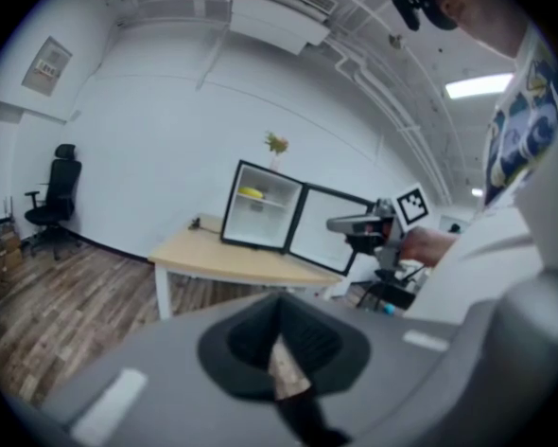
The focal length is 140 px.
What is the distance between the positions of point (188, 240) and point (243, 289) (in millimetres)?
1067

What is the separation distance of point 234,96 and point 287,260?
172.2 cm

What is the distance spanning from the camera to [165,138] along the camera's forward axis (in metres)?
1.082

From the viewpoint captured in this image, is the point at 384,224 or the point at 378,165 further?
the point at 378,165

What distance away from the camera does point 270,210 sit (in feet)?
3.389

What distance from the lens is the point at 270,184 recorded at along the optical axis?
0.987 metres

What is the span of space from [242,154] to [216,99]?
2.262 ft

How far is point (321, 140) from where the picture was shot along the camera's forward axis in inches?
64.51

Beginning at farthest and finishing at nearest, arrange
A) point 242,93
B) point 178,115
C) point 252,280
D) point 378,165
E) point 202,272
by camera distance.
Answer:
point 378,165 → point 242,93 → point 178,115 → point 252,280 → point 202,272

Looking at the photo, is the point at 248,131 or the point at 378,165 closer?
the point at 248,131

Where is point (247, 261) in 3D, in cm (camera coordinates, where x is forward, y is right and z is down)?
(68.2, -15.6, 18.9)

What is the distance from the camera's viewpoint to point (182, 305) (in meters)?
0.997

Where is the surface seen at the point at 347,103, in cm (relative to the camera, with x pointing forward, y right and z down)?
(165.4, 103.8, -180.2)

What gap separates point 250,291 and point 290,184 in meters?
1.276

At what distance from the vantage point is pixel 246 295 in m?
1.443

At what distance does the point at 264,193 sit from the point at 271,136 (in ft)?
1.306

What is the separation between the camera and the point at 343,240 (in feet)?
2.447

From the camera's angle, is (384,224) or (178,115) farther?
(178,115)

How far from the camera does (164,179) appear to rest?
1.168m

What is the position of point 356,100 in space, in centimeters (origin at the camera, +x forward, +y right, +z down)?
(169.2, 123.3, -194.9)

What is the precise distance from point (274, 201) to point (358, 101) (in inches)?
92.22

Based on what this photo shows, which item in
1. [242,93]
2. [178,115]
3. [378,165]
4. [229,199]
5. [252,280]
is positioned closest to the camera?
[252,280]

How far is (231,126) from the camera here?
4.175 feet
